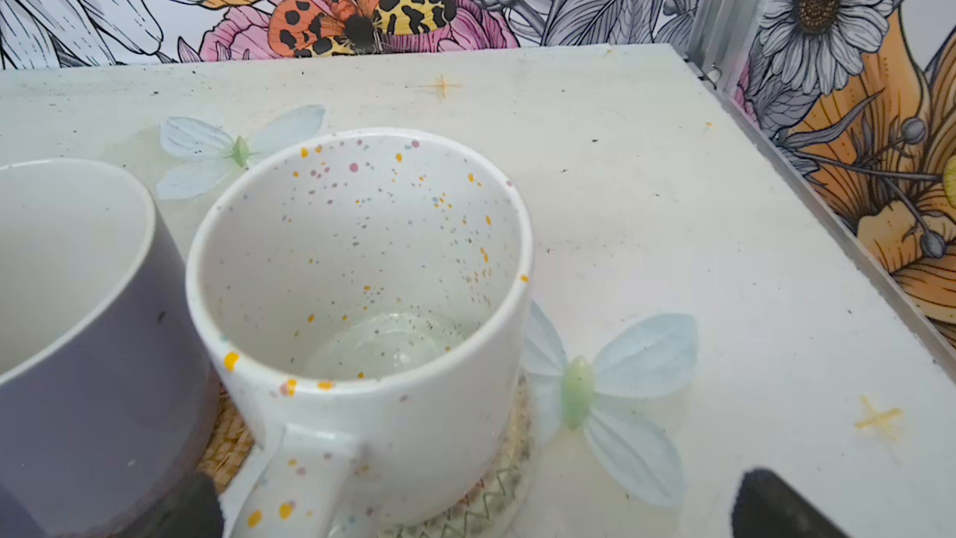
jaw tips to the tan woven round @ [230, 444] forward along the tool axis: 7.5 centimetres
the speckled white mug depth along approach from the fingertips: 10.6 centimetres
lateral correction for the speckled white mug: left
side offset from the gripper to the tan woven round @ [230, 444]: 9.5 centimetres to the left
